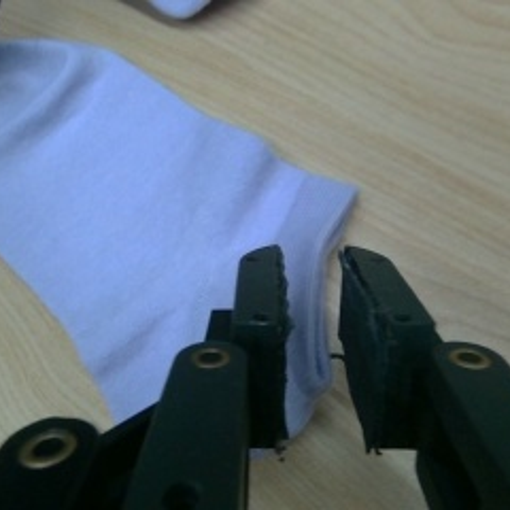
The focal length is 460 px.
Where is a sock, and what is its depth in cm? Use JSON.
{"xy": [120, 194], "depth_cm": 15.6}
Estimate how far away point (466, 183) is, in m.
0.140
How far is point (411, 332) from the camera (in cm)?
7.3
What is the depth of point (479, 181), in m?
0.140
